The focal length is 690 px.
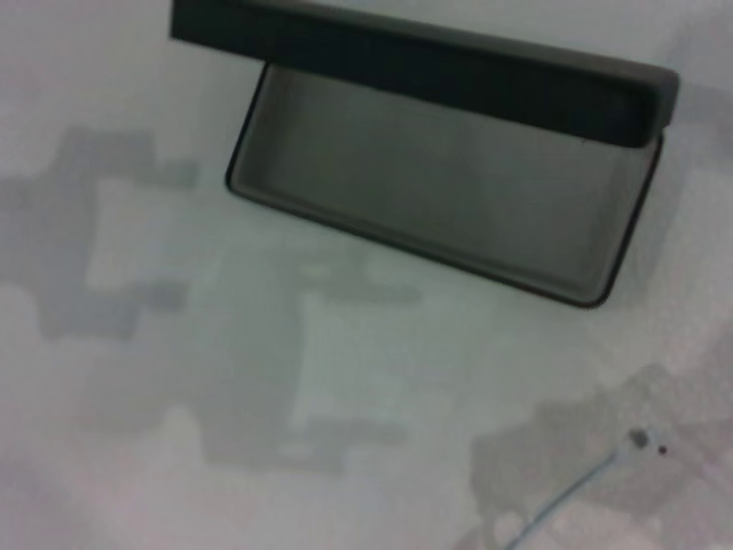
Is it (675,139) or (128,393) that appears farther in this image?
(128,393)

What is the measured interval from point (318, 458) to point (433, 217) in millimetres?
104

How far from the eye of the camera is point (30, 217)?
34.6 centimetres

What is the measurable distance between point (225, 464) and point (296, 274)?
3.26 inches

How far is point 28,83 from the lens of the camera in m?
0.36

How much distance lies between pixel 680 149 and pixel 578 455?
11.1cm

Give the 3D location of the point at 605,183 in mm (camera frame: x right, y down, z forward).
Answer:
(82, -33, 246)

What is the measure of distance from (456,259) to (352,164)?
0.06 m

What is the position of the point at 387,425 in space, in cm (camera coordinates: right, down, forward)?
(0.5, 5.6, 26.3)

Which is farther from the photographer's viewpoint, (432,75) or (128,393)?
(128,393)

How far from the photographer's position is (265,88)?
286 mm

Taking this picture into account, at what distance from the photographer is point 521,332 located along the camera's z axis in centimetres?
25.0

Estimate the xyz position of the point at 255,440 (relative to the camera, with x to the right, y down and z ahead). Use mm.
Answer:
(-48, 66, 281)

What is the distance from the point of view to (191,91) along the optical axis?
12.54 inches

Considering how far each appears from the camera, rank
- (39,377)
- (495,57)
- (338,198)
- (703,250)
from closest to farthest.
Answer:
1. (495,57)
2. (703,250)
3. (338,198)
4. (39,377)

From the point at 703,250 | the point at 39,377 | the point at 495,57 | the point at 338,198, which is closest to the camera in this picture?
the point at 495,57

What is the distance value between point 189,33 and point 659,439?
205mm

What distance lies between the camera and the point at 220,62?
31.5 cm

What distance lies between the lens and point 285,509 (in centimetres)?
27.2

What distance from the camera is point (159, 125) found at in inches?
12.68

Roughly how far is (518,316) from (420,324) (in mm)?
37

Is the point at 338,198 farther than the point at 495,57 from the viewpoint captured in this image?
Yes

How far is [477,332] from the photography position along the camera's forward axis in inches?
10.08
